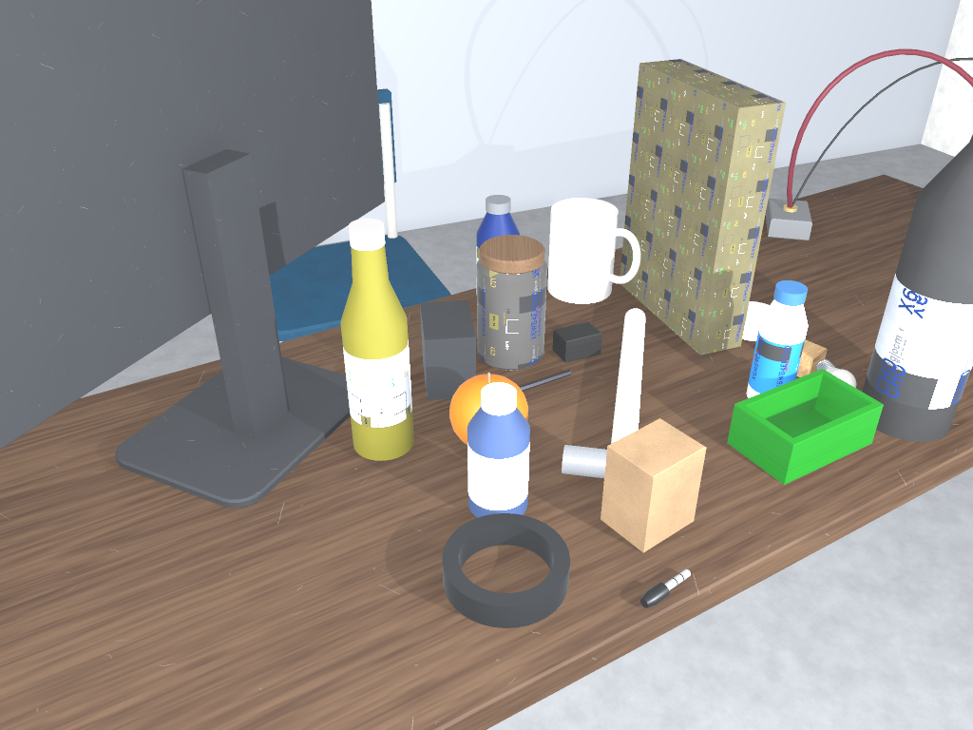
> What's the camera depth reading for the tray seen at column 800, row 416? Roughly is fine.
The depth is 885mm.
> Need the farther of the bottle seen at column 779, row 339 and the box seen at column 652, row 484 from the camera.
Looks like the bottle.
> I'm trying to figure out if the point at column 254, row 638 or the point at column 459, row 25 is closer to the camera. Which?
The point at column 254, row 638, by the look of it.
